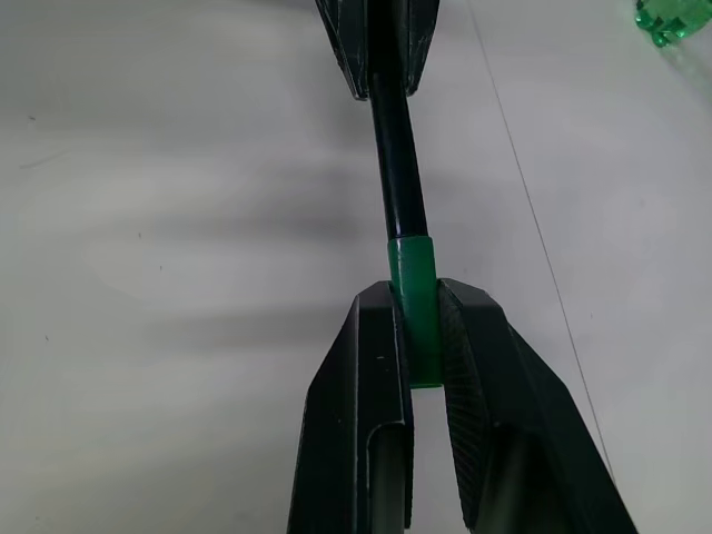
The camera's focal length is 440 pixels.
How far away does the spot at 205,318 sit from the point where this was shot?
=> 166 millimetres
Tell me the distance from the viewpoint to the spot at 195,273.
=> 171 millimetres
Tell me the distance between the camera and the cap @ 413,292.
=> 94 millimetres
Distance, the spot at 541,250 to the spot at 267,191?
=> 172 millimetres
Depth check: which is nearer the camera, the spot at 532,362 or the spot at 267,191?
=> the spot at 532,362
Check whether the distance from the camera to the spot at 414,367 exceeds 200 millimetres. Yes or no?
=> no
